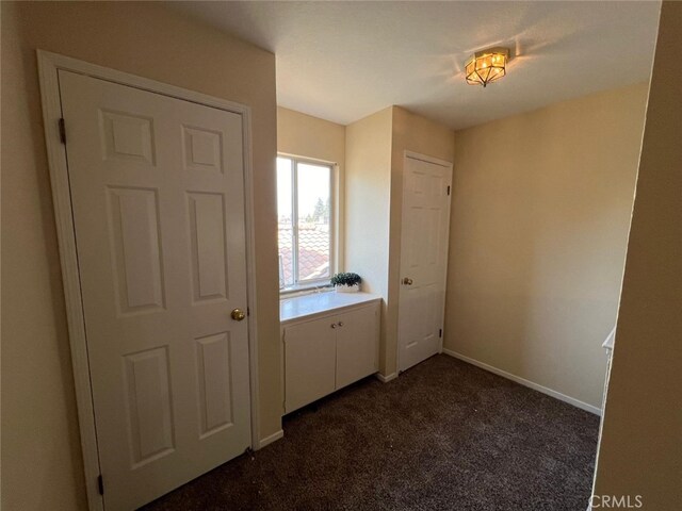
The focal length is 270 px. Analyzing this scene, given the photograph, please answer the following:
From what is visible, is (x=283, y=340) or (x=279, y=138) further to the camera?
(x=279, y=138)

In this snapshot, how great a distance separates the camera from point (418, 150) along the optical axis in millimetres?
2426

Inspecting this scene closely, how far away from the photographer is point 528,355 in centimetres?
238

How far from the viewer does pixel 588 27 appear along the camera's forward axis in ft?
4.23

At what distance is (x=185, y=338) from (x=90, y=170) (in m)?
0.85

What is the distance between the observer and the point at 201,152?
134cm

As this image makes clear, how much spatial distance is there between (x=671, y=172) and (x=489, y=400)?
2267mm

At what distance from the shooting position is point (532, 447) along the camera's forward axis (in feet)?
5.69

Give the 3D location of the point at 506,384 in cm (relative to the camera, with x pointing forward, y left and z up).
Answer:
(242, -149, -116)

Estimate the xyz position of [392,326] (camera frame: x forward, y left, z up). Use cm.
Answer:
(244, -47, -64)

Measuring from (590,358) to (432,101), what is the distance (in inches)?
91.6

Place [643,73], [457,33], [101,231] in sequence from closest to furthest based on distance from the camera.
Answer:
[101,231] → [457,33] → [643,73]

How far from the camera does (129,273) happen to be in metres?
1.21

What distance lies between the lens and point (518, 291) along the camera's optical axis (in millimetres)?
2418

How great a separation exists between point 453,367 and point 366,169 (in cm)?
212

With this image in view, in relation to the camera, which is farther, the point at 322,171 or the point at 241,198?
the point at 322,171

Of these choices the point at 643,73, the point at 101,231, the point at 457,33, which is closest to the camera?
the point at 101,231

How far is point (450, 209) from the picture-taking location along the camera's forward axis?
283 cm

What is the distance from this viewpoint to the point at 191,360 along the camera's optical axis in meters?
1.41

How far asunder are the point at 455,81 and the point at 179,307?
2179mm

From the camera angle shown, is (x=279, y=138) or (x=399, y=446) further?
(x=279, y=138)

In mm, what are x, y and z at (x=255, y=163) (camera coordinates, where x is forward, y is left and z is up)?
(1510, 481, 517)

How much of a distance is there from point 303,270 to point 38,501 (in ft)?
6.40
